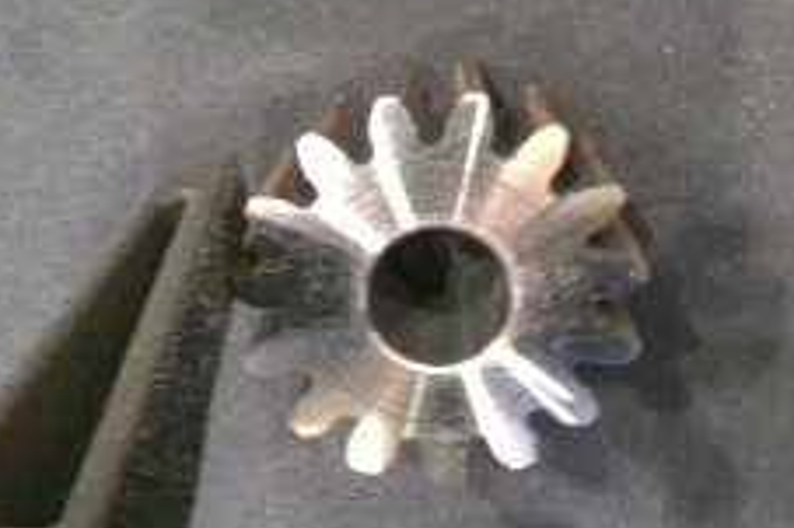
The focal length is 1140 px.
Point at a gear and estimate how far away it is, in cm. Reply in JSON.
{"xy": [466, 267], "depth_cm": 11.7}
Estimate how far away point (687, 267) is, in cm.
14.3
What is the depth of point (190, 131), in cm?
13.6
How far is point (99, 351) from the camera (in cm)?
9.4
